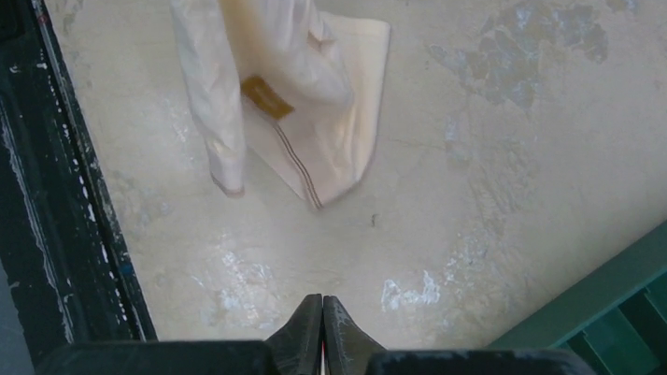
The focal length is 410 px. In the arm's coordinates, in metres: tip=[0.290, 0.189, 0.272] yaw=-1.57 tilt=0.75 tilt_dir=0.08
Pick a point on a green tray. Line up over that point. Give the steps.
Green tray: at (636, 290)
Going straight down, the gripper lands at: (340, 239)
Gap right in the image ≈ 0.232 m
Gap up in the image ≈ -0.031 m
Image right, in the arm's axes = (cos(yaw), sin(yaw)) = (cos(-1.57), sin(-1.57)) = (0.001, -1.000)
Image up, in the arm's axes = (-sin(yaw), cos(yaw)) = (1.000, 0.001)
Move = gap right × image right + gap up × image up = 0.232 × (0.001, -1.000) + (-0.031) × (1.000, 0.001) = (-0.031, -0.232) m
Target = tip + move = (0.290, 0.189) + (-0.031, -0.232) = (0.259, -0.043) m
Length of the move = √((-0.031)² + (-0.232)²) = 0.234 m
Lined up before the move (within 0.02 m)? 0.234 ≥ 0.02, so no
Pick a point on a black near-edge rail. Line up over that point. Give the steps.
Black near-edge rail: at (66, 206)
Going straight down, the gripper lands at: (340, 239)
Gap right in the image ≈ -0.292 m
Gap up in the image ≈ 0.033 m
Image right, in the arm's axes = (cos(yaw), sin(yaw)) = (cos(-1.57), sin(-1.57)) = (0.001, -1.000)
Image up, in the arm's axes = (-sin(yaw), cos(yaw)) = (1.000, 0.001)
Move = gap right × image right + gap up × image up = -0.292 × (0.001, -1.000) + 0.033 × (1.000, 0.001) = (0.033, 0.292) m
Target = tip + move = (0.290, 0.189) + (0.033, 0.292) = (0.323, 0.481) m
Length of the move = √(0.033² + 0.292²) = 0.294 m
Lined up before the move (within 0.02 m)? 0.294 ≥ 0.02, so no
